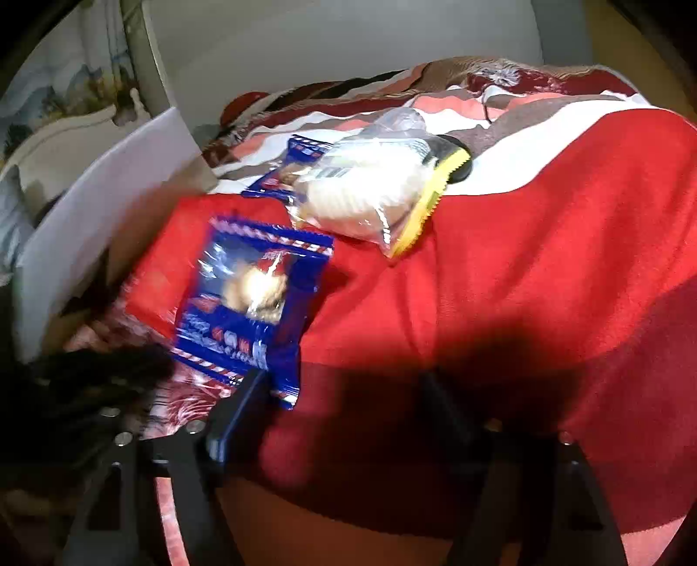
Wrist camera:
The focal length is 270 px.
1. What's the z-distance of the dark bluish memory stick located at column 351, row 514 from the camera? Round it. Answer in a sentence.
This image doesn't seem to have a dark bluish memory stick in it.
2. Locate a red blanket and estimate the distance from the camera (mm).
column 545, row 244, 74 mm
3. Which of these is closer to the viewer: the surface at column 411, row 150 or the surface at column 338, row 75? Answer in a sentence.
Of the surface at column 338, row 75 and the surface at column 411, row 150, the one nearer the lens is the surface at column 411, row 150.
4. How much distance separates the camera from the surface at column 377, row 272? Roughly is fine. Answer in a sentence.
The surface at column 377, row 272 is at a depth of 135 mm.
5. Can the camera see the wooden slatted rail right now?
no
